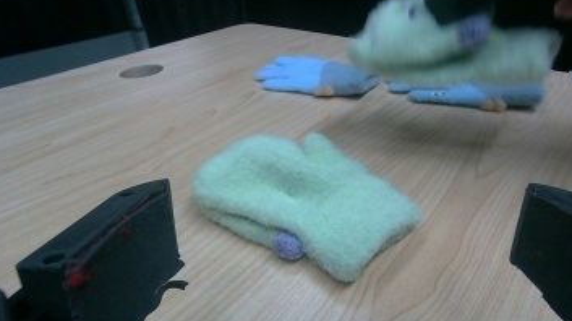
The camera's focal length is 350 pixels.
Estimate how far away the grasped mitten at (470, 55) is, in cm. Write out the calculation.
True span: about 10.4 cm
Opposite edges: (366, 25), (543, 77)
Span in pixels = sqrt((543 - 366)^2 + (77 - 25)^2) = 184 px
Distance from the camera = focal length * true span / span in pixels = 350 * 10.4 / 184 = 19.8 cm
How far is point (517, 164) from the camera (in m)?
0.23
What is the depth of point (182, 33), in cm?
152.6
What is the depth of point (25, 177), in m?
0.24
